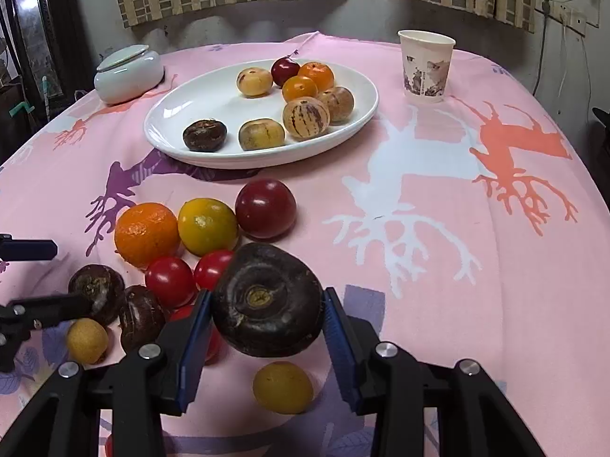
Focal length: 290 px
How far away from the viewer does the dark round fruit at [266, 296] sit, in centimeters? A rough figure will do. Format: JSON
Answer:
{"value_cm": 11}
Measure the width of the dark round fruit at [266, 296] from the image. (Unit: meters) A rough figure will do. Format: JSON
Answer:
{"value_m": 0.04}
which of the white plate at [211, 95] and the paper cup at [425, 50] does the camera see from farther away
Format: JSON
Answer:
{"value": "white plate"}
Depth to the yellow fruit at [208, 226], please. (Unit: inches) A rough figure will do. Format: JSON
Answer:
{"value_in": 7}
